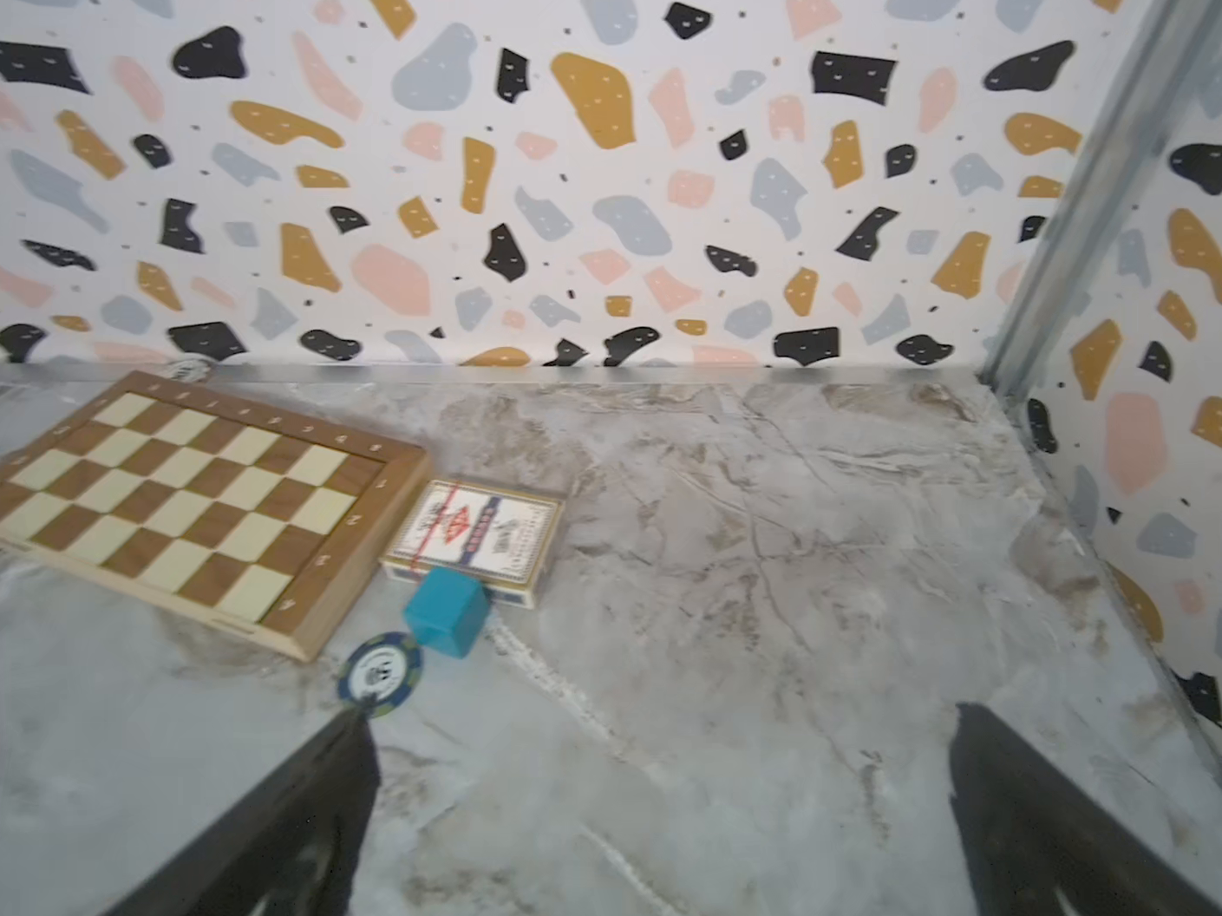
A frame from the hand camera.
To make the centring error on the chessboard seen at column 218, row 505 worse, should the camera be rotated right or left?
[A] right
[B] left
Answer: [A] right
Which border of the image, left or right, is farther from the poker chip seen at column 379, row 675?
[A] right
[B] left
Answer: [A] right
